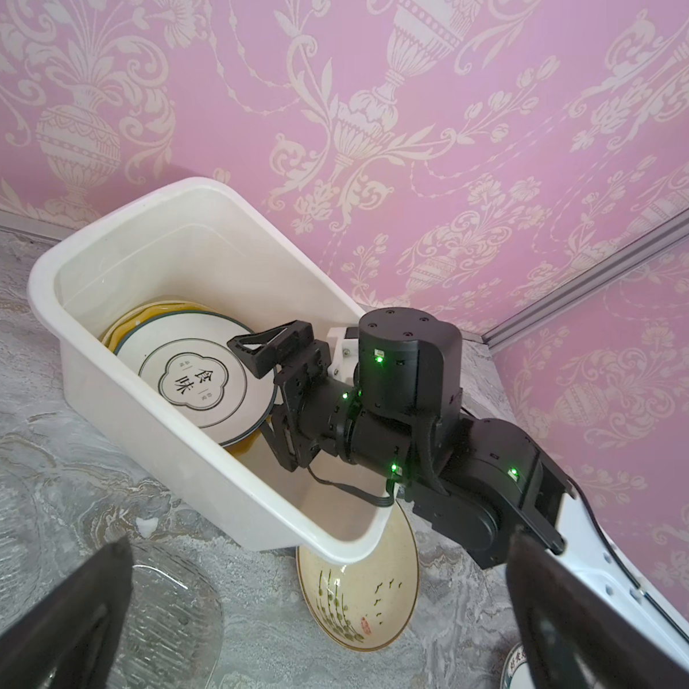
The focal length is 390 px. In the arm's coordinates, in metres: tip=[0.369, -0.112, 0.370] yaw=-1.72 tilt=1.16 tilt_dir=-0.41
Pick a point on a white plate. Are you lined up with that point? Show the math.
White plate: pixel (176, 352)
Spot straight below the gripper: (103, 617)
Offset right in the image ≈ 0.002 m
Offset up in the image ≈ 0.239 m
Image right, in the arm's axes = (cos(yaw), sin(yaw)) = (cos(-1.72), sin(-1.72)) = (-0.149, -0.989)
Image up, in the arm's axes = (-sin(yaw), cos(yaw)) = (0.989, -0.149)
Move = offset right · image right + offset up · image up = 0.002 · (-0.149, -0.989) + 0.239 · (0.989, -0.149) = (0.236, -0.038) m
Target = tip + move = (0.369, -0.112) + (0.236, -0.038) = (0.605, -0.150) m
Distance to move = √(0.236² + (-0.038)²) = 0.239 m
Lined up (within 0.02 m)? 0.239 ≥ 0.02, so no
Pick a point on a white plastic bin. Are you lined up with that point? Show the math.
White plastic bin: pixel (188, 245)
Spot straight below the gripper: (103, 617)
Offset right in the image ≈ -0.022 m, after correcting for the viewing angle (in raw pixels, the point is right of the landing spot)
Offset up in the image ≈ 0.326 m
Image right, in the arm's axes = (cos(yaw), sin(yaw)) = (cos(-1.72), sin(-1.72)) = (-0.149, -0.989)
Image up, in the arm's axes = (-sin(yaw), cos(yaw)) = (0.989, -0.149)
Move = offset right · image right + offset up · image up = -0.022 · (-0.149, -0.989) + 0.326 · (0.989, -0.149) = (0.326, -0.027) m
Target = tip + move = (0.369, -0.112) + (0.326, -0.027) = (0.695, -0.139) m
Distance to move = √(0.326² + (-0.027)²) = 0.327 m
Lined up (within 0.02 m)? 0.327 ≥ 0.02, so no
